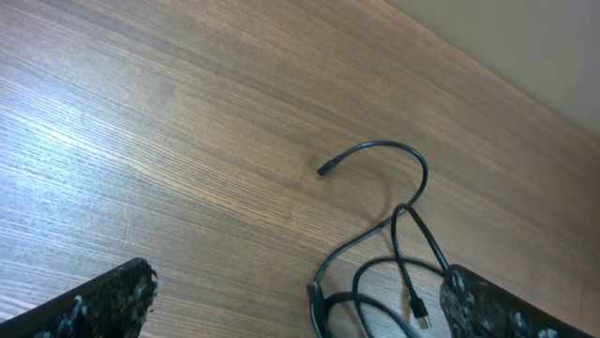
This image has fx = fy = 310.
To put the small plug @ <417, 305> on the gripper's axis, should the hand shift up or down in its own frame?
Down
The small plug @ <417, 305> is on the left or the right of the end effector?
Right
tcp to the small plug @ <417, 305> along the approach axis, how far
Approx. 6.9 in
